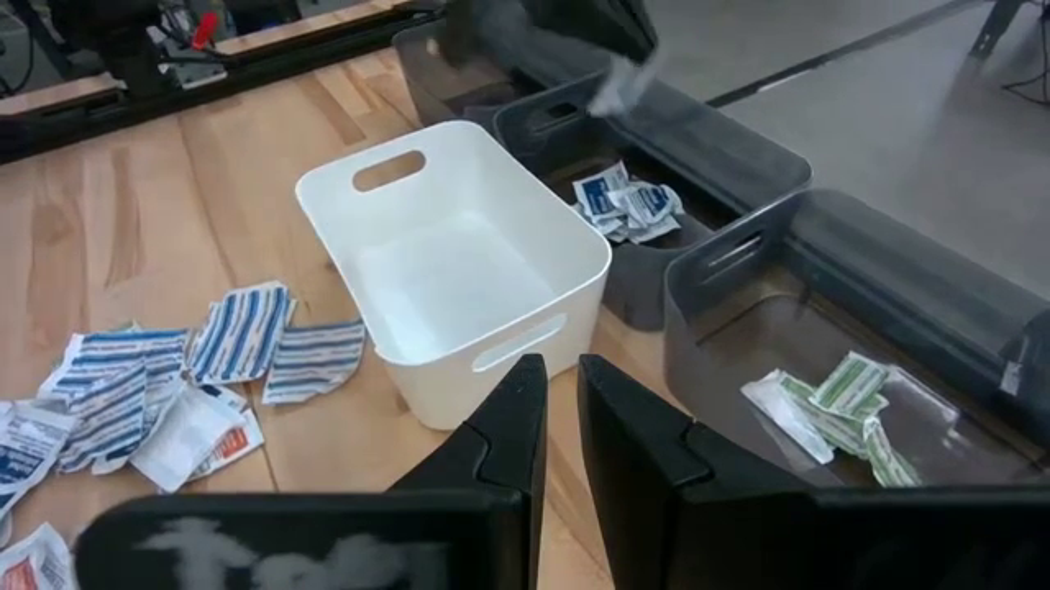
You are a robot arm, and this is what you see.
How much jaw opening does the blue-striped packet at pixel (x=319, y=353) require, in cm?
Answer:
The blue-striped packet at pixel (x=319, y=353): about 5.9 centimetres.
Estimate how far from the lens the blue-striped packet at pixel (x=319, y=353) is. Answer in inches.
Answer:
Maybe 14.0 inches.
